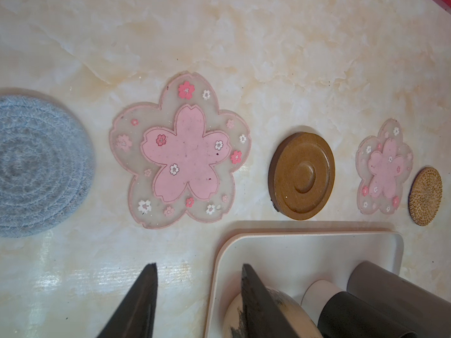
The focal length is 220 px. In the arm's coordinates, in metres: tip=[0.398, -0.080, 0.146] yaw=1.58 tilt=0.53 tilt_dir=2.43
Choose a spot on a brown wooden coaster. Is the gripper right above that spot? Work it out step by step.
Brown wooden coaster: pixel (302, 168)
Spot straight below the gripper: (149, 195)
Error right in the image ≈ 0.200 m
Error up in the image ≈ 0.015 m
Image right, in the arm's axes = (cos(yaw), sin(yaw)) = (cos(1.58), sin(1.58)) = (-0.009, 1.000)
Image up, in the arm's axes = (-sin(yaw), cos(yaw)) = (-1.000, -0.009)
Move = error right · image right + error up · image up = 0.200 · (-0.009, 1.000) + 0.015 · (-1.000, -0.009) = (-0.017, 0.200) m
Target = tip + move = (0.398, -0.080) + (-0.017, 0.200) = (0.381, 0.120) m
Distance to move = √((-0.017)² + 0.200²) = 0.201 m
Lined up (within 0.02 m)? 0.201 ≥ 0.02, so no
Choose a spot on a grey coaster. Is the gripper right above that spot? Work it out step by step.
Grey coaster: pixel (14, 170)
Spot straight below the gripper: (149, 195)
Error right in the image ≈ -0.107 m
Error up in the image ≈ 0.030 m
Image right, in the arm's axes = (cos(yaw), sin(yaw)) = (cos(1.58), sin(1.58)) = (-0.009, 1.000)
Image up, in the arm's axes = (-sin(yaw), cos(yaw)) = (-1.000, -0.009)
Move = error right · image right + error up · image up = -0.107 · (-0.009, 1.000) + 0.030 · (-1.000, -0.009) = (-0.029, -0.107) m
Target = tip + move = (0.398, -0.080) + (-0.029, -0.107) = (0.369, -0.187) m
Distance to move = √((-0.029)² + (-0.107)²) = 0.111 m
Lined up (within 0.02 m)? 0.111 ≥ 0.02, so no
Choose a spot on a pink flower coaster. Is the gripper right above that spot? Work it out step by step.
Pink flower coaster: pixel (180, 144)
Spot straight below the gripper: (149, 195)
Error right in the image ≈ 0.033 m
Error up in the image ≈ 0.048 m
Image right, in the arm's axes = (cos(yaw), sin(yaw)) = (cos(1.58), sin(1.58)) = (-0.009, 1.000)
Image up, in the arm's axes = (-sin(yaw), cos(yaw)) = (-1.000, -0.009)
Move = error right · image right + error up · image up = 0.033 · (-0.009, 1.000) + 0.048 · (-1.000, -0.009) = (-0.048, 0.033) m
Target = tip + move = (0.398, -0.080) + (-0.048, 0.033) = (0.350, -0.047) m
Distance to move = √((-0.048)² + 0.033²) = 0.058 m
Lined up (within 0.02 m)? 0.058 ≥ 0.02, so no
